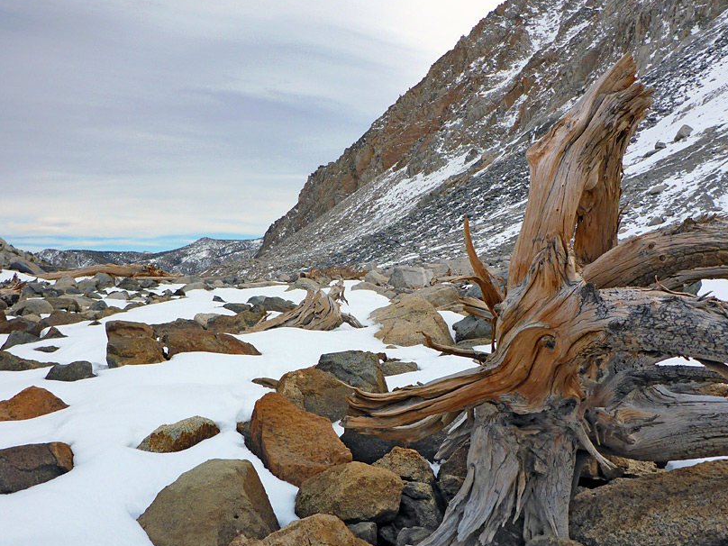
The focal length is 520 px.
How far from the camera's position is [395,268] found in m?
15.8

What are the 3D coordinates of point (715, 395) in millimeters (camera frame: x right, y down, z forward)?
(2120, 742, 3168)

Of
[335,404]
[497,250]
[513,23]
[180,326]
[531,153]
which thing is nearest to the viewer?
[531,153]

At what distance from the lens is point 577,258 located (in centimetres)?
353

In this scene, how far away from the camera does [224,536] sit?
271cm

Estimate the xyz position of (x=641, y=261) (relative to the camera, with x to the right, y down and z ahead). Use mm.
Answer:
(1589, -64, 3020)

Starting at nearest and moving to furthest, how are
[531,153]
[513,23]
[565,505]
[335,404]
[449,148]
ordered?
1. [565,505]
2. [531,153]
3. [335,404]
4. [449,148]
5. [513,23]

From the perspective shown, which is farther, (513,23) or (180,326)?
(513,23)

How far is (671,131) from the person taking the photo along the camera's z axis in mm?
25932

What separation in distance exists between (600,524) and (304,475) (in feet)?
5.82

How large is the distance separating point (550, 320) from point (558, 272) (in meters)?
0.26

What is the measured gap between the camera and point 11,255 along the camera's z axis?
25.5 meters

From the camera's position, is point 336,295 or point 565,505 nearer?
point 565,505

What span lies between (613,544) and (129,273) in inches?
697

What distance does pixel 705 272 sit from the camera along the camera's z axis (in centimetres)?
298

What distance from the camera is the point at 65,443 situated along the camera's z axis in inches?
132

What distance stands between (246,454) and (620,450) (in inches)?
94.6

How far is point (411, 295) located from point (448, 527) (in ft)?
20.0

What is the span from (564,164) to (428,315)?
15.0 ft

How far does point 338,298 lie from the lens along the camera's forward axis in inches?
360

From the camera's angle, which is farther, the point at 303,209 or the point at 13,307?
the point at 303,209

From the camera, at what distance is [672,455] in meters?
2.87

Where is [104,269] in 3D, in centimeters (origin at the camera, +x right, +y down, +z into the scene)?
(-873, -10, 1745)
